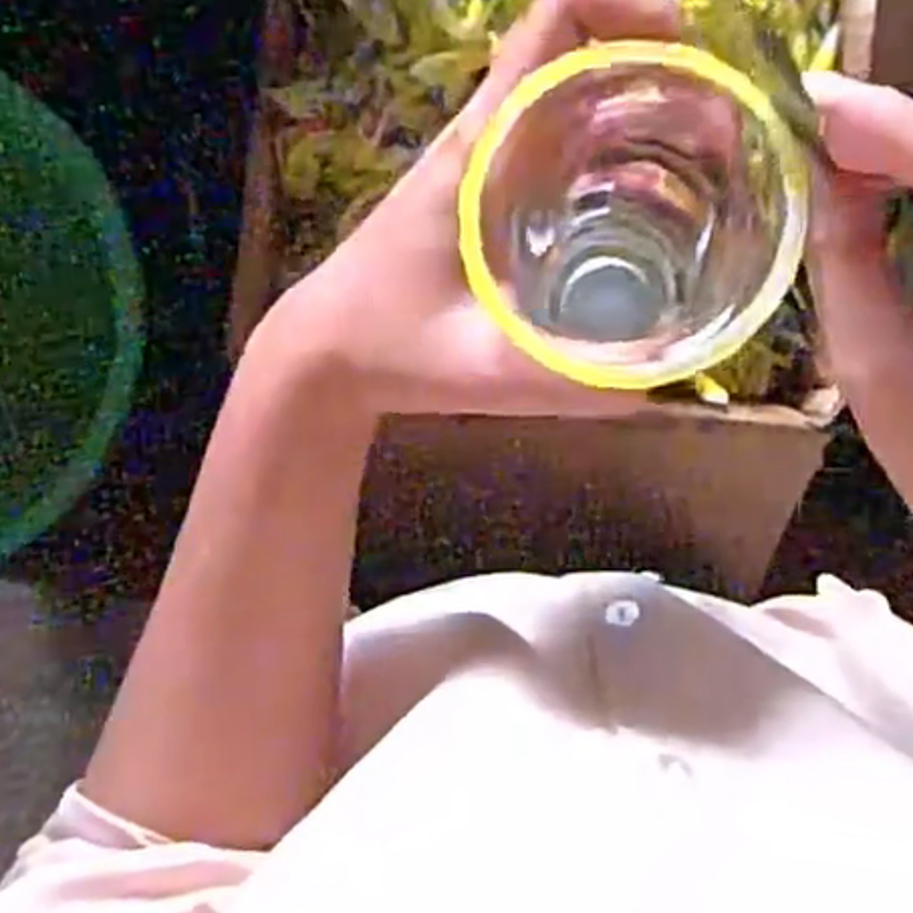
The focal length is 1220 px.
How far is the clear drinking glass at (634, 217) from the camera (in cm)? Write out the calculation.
Opposite edges: (458, 217), (808, 217)
Real span ≈ 9.2 cm
Apparent span = 808 - 458 = 350 px
Depth = focal length * real span / apparent span = 1220 * 9.2 / 350 = 32.1 cm
